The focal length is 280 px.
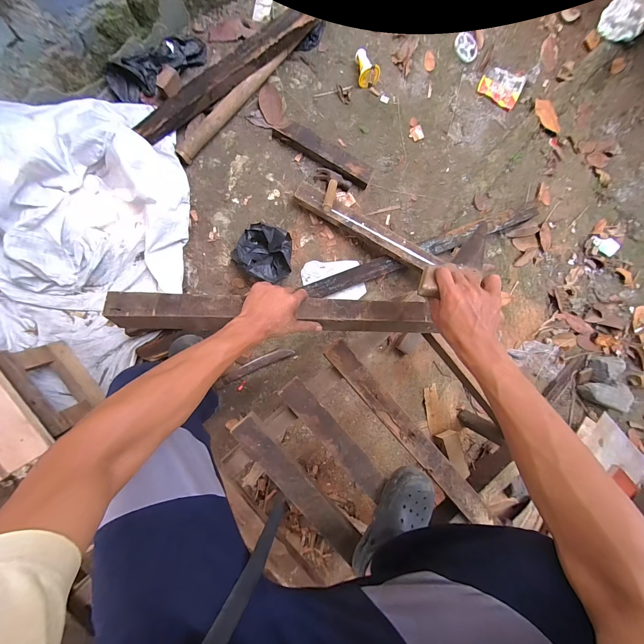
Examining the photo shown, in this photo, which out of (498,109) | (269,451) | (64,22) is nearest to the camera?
(269,451)

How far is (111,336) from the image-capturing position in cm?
86.3

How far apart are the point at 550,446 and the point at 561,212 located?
1132 mm

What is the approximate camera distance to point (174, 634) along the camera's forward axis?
0.319m

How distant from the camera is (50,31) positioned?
0.716 meters

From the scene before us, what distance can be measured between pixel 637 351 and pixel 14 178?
2.075 m

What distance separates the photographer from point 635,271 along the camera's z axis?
1068mm

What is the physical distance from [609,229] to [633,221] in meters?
0.125

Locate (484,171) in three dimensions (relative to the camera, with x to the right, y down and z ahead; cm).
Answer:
(58.3, -53.7, 100.4)

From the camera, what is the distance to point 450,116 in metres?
1.006

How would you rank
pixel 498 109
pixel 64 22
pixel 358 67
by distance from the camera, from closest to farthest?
1. pixel 64 22
2. pixel 358 67
3. pixel 498 109

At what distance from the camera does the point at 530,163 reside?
1014 millimetres

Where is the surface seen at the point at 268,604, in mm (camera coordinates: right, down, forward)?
(-68, 356, 354)

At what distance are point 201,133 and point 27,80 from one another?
16.80 inches

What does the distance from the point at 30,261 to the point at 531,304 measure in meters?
1.602

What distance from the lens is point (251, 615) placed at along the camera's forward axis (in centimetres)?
34.3

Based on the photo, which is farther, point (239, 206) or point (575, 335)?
point (575, 335)

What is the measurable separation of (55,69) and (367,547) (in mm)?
1457

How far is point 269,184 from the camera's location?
0.935 metres

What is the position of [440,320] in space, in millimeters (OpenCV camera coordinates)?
(169, -2, 401)

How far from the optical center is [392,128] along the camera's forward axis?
98.3 centimetres

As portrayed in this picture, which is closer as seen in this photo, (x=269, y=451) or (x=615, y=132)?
(x=269, y=451)
